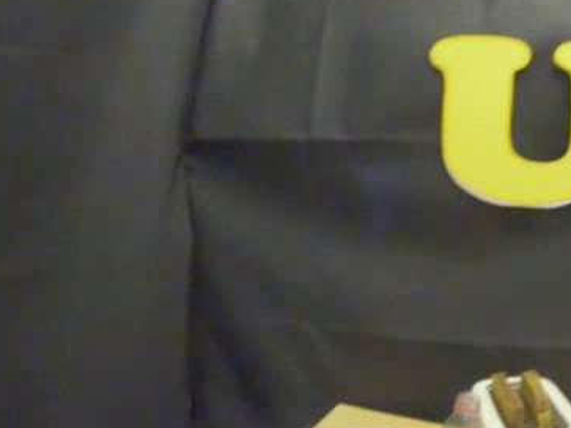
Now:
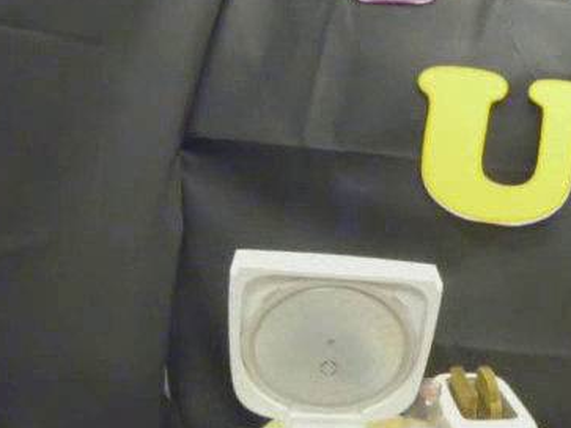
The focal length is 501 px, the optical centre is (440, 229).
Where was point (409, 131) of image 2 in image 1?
[426, 112]
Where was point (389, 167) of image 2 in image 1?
[408, 154]
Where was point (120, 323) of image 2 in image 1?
[135, 344]
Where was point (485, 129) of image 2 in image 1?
[510, 102]
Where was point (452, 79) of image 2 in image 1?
[468, 50]
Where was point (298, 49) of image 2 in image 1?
[296, 35]
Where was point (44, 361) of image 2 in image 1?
[56, 391]
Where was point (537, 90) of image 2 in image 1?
[563, 54]
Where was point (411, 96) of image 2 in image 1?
[424, 73]
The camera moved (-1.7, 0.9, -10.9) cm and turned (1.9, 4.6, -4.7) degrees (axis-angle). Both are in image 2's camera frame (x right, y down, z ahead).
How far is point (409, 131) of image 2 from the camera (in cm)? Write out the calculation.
Same point in image 1: (426, 112)
Lens distortion: too large to triangulate
Depth ≈ 107.3 cm
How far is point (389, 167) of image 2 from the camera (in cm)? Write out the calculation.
Same point in image 1: (408, 154)
Lens distortion: too large to triangulate
Depth ≈ 107.7 cm
